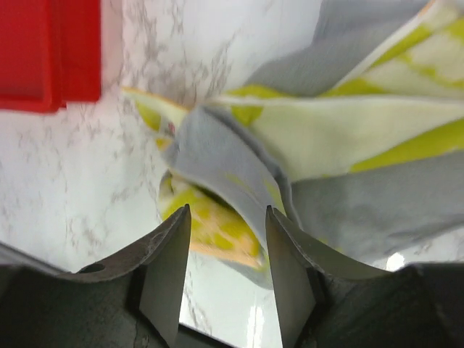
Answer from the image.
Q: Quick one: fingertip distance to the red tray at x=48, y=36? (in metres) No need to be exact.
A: 0.27 m.
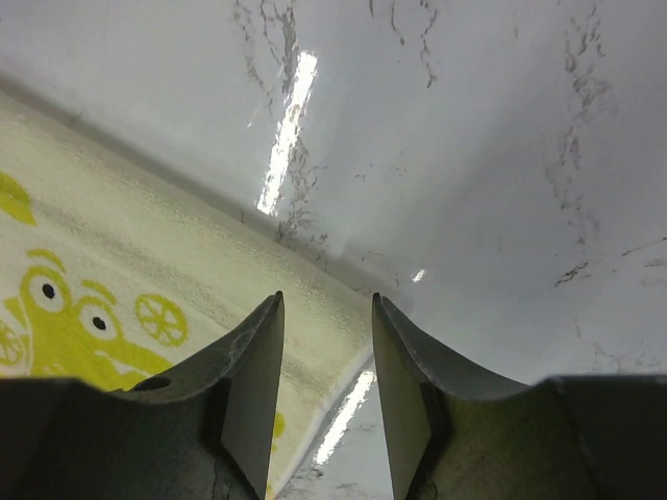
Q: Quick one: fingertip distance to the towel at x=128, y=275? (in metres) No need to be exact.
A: 0.13 m.
